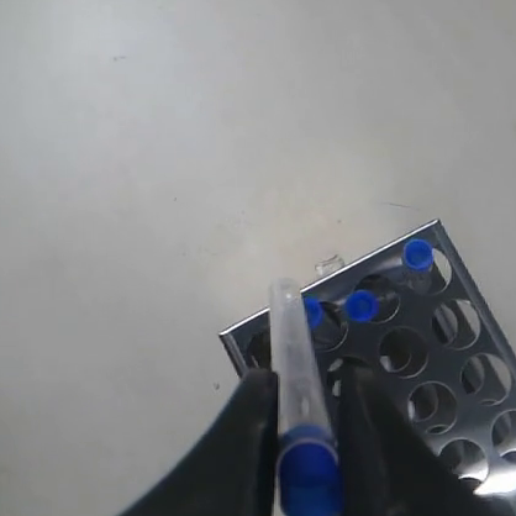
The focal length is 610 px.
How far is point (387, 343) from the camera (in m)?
0.264
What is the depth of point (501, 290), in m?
0.354
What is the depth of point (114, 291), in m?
0.347
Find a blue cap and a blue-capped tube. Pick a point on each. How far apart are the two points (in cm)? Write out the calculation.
Blue cap: pixel (417, 252), depth: about 23.4 cm
Blue-capped tube: pixel (307, 468), depth: about 10.8 cm
Offset in the image plane: about 5.6 cm
Depth offset = 23.4 - 10.8 = 12.6 cm
Total distance = sqrt(offset in the image plane^2 + depth offset^2) = sqrt(5.6^2 + 12.6^2) = 13.8 cm
